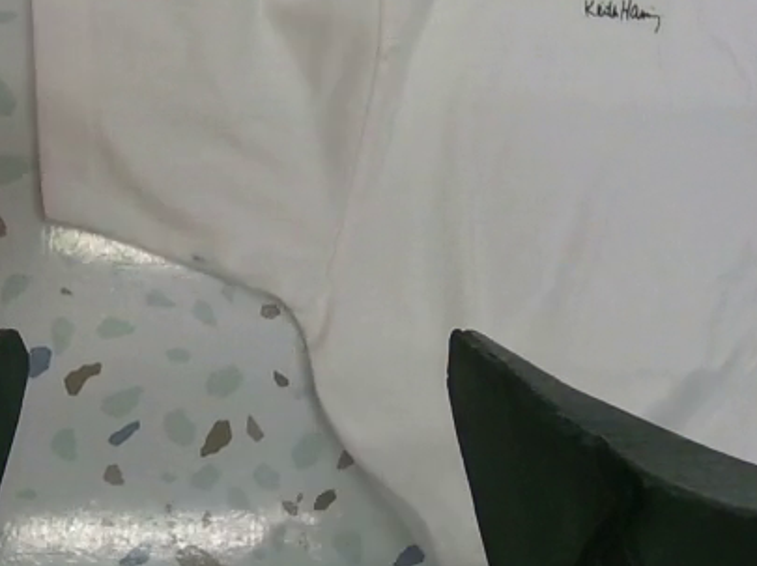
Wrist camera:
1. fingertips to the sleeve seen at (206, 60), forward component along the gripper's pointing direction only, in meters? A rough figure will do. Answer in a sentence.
Along the tool axis, the sleeve seen at (206, 60) sits beyond the tool tip by 0.23 meters.
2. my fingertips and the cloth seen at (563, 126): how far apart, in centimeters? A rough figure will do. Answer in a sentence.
The separation between the fingertips and the cloth seen at (563, 126) measures 37 centimeters.
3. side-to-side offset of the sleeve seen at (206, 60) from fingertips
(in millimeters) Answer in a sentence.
The lateral move that lines the hand up with the sleeve seen at (206, 60) is 25 millimeters to the left.
